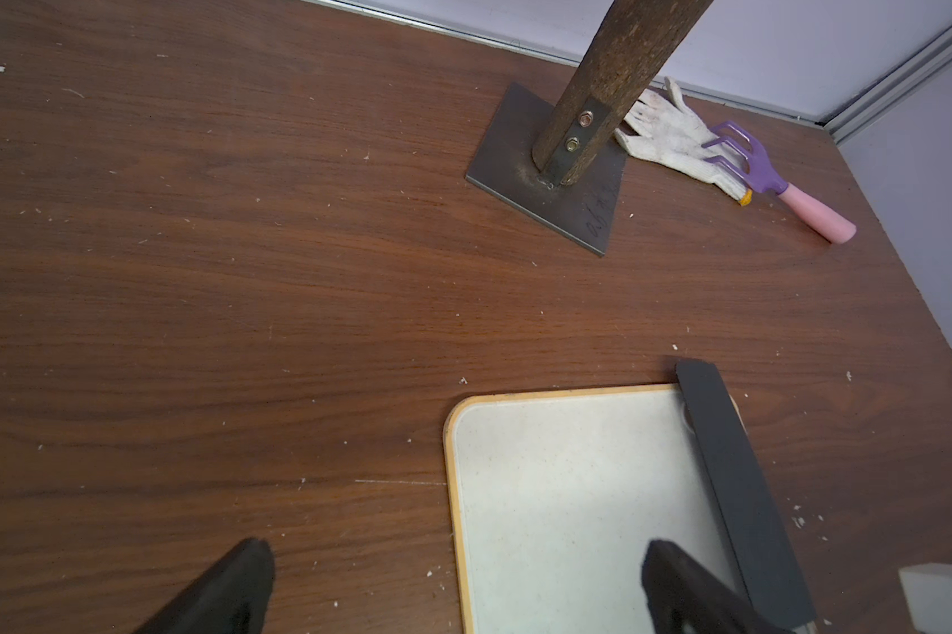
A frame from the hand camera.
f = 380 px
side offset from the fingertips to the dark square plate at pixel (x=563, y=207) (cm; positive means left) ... -9.7
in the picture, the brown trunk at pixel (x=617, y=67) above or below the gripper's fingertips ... above
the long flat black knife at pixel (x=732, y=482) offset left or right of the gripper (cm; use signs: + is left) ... -21.0
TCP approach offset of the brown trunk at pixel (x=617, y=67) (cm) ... 23.7
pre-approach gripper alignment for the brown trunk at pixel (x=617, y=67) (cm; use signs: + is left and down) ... [-10.9, -11.9]
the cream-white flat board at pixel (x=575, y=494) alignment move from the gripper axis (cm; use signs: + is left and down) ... [-8.0, 11.9]
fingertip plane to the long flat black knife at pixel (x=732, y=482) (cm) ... 14.3
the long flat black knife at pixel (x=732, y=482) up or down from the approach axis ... down
